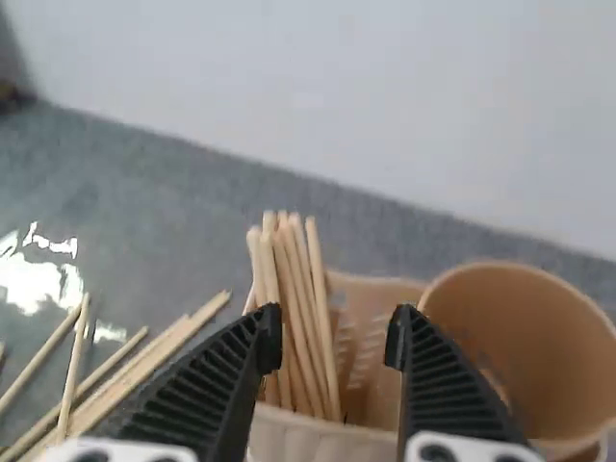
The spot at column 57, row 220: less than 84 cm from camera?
Yes.

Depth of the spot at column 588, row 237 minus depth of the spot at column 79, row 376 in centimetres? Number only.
13.4

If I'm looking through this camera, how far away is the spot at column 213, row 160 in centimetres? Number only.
48.0

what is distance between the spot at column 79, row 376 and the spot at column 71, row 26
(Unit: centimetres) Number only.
37.3

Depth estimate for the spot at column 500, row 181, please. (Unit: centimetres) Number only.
43.8

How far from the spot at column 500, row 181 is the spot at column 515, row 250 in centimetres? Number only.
7.1

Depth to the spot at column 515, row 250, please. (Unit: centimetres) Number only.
43.4

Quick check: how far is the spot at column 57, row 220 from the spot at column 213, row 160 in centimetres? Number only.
16.2

